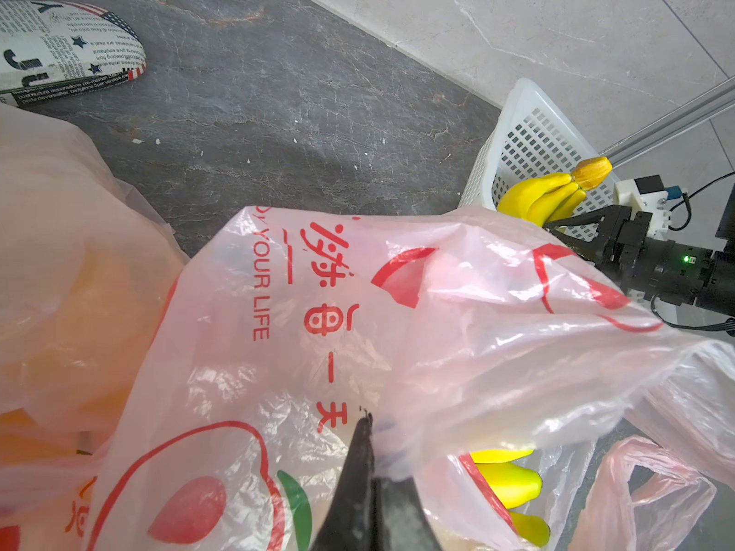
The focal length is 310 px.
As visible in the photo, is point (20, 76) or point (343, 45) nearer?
point (20, 76)

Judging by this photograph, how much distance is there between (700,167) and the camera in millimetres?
604

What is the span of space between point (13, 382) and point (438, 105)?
513 mm

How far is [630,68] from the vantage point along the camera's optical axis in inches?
20.71

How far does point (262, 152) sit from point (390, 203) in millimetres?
150

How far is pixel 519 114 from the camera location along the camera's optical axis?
41.0 centimetres

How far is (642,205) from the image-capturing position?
0.346 meters

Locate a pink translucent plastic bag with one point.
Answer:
[365, 310]

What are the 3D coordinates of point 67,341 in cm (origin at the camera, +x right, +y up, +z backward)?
(-11.3, -2.3, -12.1)

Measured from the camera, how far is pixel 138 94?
0.270 meters

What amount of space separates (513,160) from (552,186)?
93 mm

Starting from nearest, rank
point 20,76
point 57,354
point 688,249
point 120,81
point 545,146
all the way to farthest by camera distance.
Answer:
point 57,354
point 20,76
point 120,81
point 688,249
point 545,146

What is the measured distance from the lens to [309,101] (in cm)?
35.3

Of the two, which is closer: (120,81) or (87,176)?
(87,176)

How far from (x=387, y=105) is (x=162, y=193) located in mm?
294

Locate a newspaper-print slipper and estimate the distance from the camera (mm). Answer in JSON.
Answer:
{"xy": [31, 52], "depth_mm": 210}

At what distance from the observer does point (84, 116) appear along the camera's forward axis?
9.74 inches

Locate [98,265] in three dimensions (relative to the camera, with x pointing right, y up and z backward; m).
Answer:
(-0.110, 0.004, -0.129)

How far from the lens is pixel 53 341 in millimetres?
117
